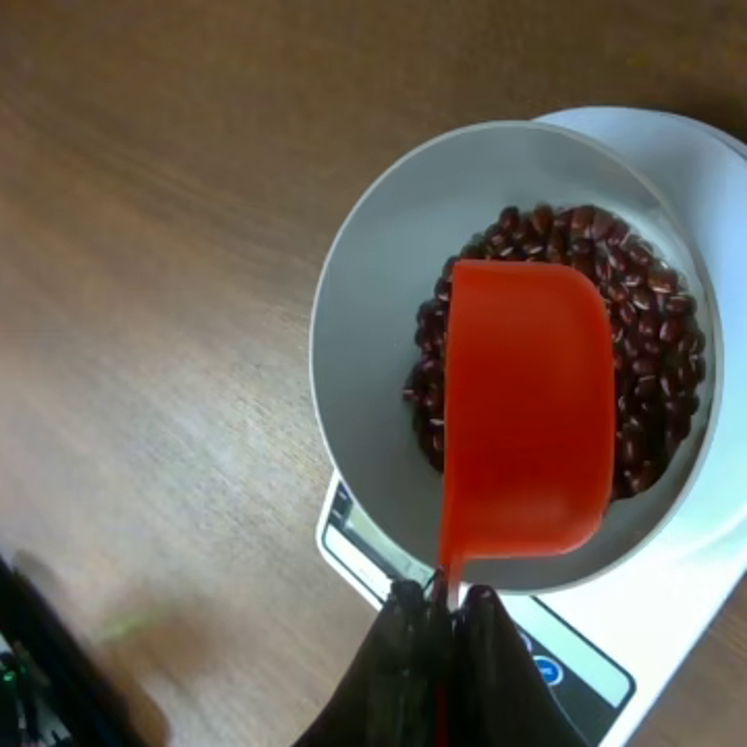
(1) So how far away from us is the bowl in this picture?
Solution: Close to 7.3 in.
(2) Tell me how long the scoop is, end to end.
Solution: It's 2.2 in long.
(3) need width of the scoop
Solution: That'd be about 1.2 in.
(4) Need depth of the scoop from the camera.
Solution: Close to 4.9 in.
